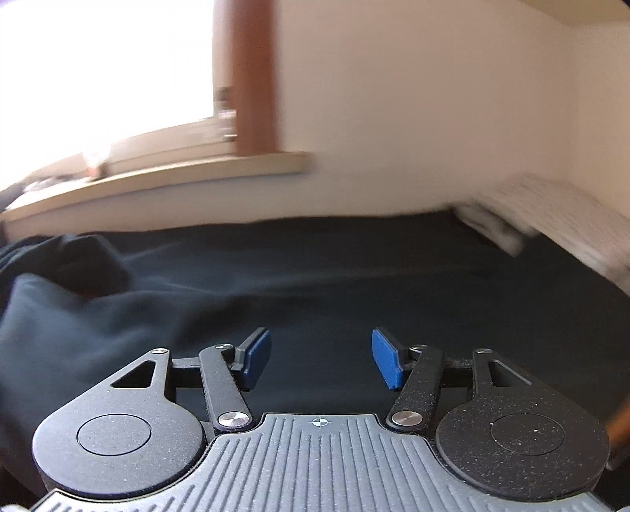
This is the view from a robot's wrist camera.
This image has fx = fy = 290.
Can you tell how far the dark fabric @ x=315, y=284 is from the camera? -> 268 mm.
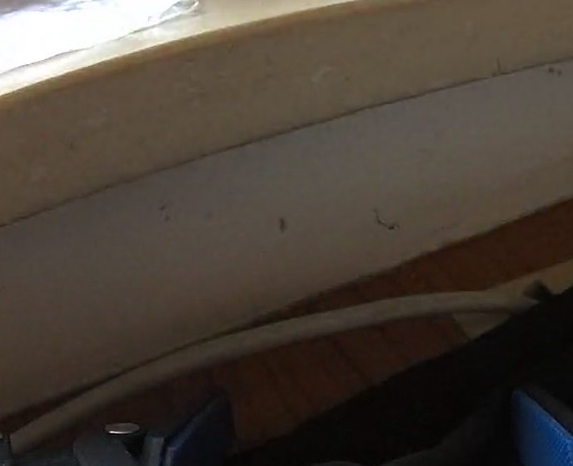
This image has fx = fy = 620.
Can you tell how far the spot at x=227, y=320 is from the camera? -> 208 mm.
